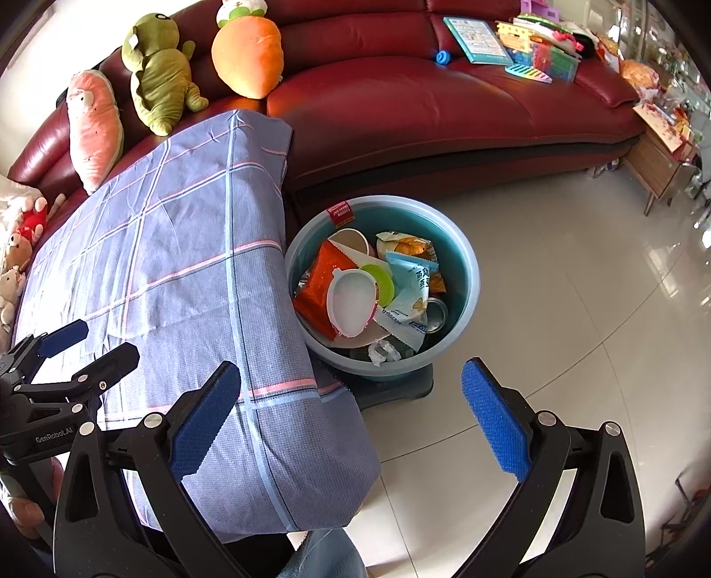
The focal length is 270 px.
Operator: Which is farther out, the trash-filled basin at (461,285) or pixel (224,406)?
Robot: the trash-filled basin at (461,285)
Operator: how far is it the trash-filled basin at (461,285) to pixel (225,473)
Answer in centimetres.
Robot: about 32.4 centimetres
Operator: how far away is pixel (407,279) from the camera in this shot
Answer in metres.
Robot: about 0.306 metres
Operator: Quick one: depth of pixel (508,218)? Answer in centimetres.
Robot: about 84.6 centimetres
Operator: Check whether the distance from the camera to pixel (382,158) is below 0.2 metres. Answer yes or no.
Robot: no
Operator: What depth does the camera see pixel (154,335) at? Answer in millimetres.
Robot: about 229 millimetres
